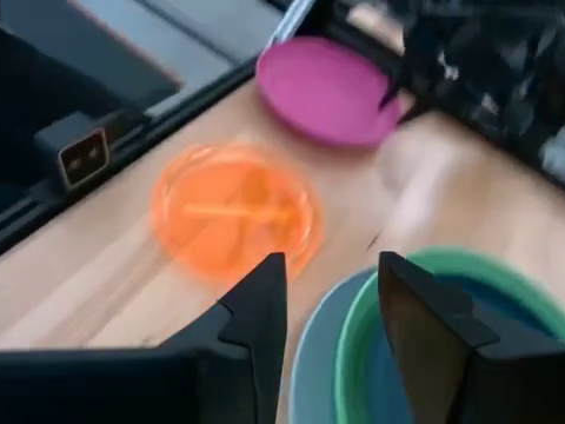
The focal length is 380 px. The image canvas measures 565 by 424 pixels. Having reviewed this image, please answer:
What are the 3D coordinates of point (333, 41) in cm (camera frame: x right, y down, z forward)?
(8.0, -26.3, 58.4)

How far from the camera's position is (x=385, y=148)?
481mm

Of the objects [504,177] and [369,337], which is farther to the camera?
[504,177]

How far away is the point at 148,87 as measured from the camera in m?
0.43

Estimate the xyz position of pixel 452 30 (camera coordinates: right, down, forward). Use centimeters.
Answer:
(13.7, -14.7, 30.0)

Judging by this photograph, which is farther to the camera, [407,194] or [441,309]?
[407,194]

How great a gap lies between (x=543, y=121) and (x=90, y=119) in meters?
0.55

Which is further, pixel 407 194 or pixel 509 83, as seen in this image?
pixel 407 194

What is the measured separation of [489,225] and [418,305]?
0.44 metres

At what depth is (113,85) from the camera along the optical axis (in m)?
0.42

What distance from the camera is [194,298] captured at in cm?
29.8

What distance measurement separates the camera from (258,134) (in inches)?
16.98

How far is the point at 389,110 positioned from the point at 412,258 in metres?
0.23

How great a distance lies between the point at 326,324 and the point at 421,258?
11.2 cm

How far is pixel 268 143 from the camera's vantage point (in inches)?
16.81

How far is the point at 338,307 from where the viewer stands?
32.1 centimetres

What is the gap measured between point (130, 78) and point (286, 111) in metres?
0.18

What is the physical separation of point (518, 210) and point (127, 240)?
0.47 metres

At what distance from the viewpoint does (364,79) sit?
1.734ft

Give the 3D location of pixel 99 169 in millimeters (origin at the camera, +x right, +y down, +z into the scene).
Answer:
(-155, -36, 326)

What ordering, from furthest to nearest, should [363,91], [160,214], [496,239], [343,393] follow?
[363,91] > [496,239] > [160,214] > [343,393]

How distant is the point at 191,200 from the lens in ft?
1.15

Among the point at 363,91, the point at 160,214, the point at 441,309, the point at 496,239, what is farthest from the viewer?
the point at 363,91
